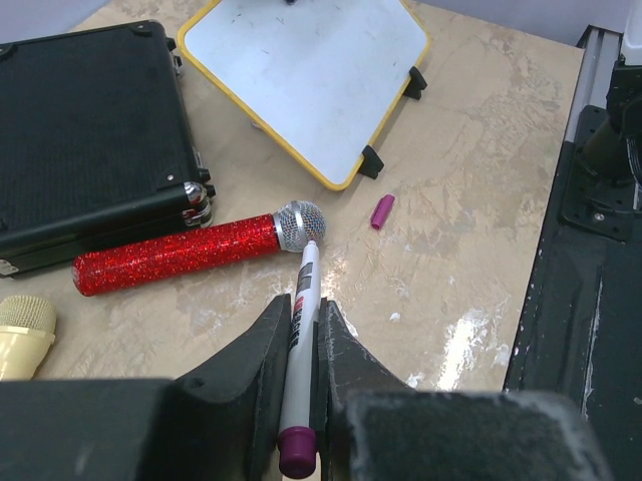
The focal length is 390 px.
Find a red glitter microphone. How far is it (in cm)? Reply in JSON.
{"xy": [154, 260], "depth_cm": 34.9}
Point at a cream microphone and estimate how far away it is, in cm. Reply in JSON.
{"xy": [27, 316], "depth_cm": 31.4}
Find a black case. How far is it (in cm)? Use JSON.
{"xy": [101, 169], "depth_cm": 36.7}
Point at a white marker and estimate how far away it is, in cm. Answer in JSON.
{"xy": [297, 438], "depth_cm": 8.7}
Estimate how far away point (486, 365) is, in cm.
34.6
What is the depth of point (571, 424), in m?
0.034
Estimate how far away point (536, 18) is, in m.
0.620
